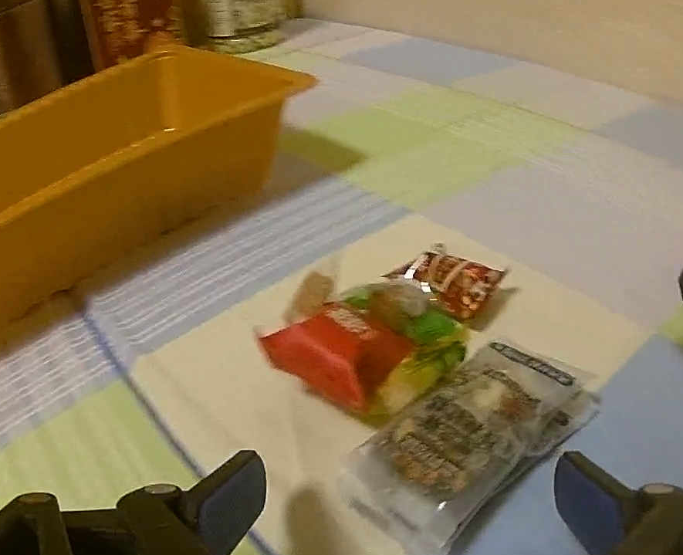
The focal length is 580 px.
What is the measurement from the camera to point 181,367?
0.242 metres

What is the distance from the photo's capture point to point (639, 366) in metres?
0.208

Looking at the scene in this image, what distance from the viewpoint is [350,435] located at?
0.201 m

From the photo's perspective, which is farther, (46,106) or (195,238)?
(46,106)

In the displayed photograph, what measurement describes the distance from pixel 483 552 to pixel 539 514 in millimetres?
22

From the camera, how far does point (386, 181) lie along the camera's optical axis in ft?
1.151

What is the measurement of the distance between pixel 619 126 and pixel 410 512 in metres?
0.364

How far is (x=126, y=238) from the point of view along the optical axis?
0.309 metres

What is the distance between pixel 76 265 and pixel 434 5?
0.496 m

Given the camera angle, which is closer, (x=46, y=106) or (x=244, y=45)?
(x=46, y=106)

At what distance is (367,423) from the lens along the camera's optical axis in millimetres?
205

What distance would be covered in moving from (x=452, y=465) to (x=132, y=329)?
17.3cm

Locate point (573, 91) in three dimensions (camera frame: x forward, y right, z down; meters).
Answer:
(0.465, 0.200, -0.168)

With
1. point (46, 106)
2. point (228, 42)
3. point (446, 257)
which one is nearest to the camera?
point (446, 257)

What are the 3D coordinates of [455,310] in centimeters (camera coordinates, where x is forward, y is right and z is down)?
(23.5, 4.7, 1.3)

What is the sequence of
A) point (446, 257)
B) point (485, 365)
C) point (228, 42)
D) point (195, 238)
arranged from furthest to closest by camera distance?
1. point (228, 42)
2. point (195, 238)
3. point (446, 257)
4. point (485, 365)

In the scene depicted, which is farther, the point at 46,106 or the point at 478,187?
the point at 46,106

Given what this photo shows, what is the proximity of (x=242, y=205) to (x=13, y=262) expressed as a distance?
141 millimetres

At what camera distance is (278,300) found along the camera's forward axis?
10.61 inches

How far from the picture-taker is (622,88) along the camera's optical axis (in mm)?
473

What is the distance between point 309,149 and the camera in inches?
15.80

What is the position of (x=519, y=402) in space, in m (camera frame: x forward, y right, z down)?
(0.176, 0.056, 0.040)

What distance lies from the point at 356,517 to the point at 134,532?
0.104 meters
